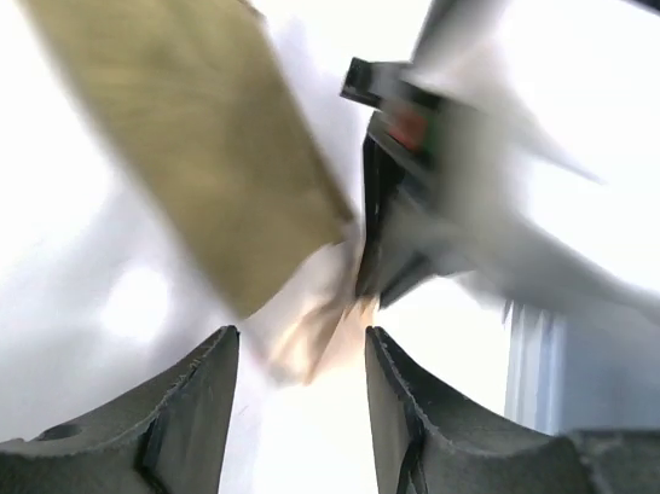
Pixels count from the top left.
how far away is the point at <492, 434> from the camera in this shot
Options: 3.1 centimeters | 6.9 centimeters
6.9 centimeters

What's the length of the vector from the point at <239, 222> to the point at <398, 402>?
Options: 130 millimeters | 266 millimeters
130 millimeters

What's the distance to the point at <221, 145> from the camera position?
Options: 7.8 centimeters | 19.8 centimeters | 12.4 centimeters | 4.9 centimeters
19.8 centimeters

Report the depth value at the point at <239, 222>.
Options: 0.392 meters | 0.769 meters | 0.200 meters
0.200 meters

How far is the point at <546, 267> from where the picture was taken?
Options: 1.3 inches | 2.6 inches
2.6 inches

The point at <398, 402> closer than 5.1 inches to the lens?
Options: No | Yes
Yes

